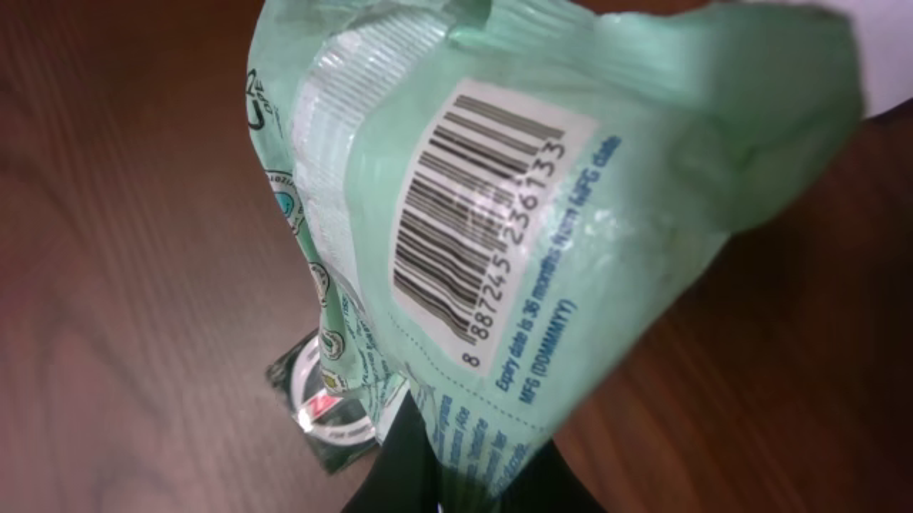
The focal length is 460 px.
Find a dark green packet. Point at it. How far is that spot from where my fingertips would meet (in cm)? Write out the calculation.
Where the fingertips would meet: pixel (451, 424), depth ≈ 9.5 cm
Dark green packet: pixel (331, 418), depth ≈ 22.0 cm
Forward = object depth - fingertip depth = 22.0 - 9.5 = 12.5 cm
Right of the fingertips ≈ -5.7 cm
Down from the fingertips ≈ 4.3 cm
Distance = √(forward² + right² + down²) = √(12.5² + (-5.7)² + 4.3²) = 14.4 cm
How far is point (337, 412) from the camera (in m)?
0.220
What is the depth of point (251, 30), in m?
0.279
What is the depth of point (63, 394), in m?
0.270
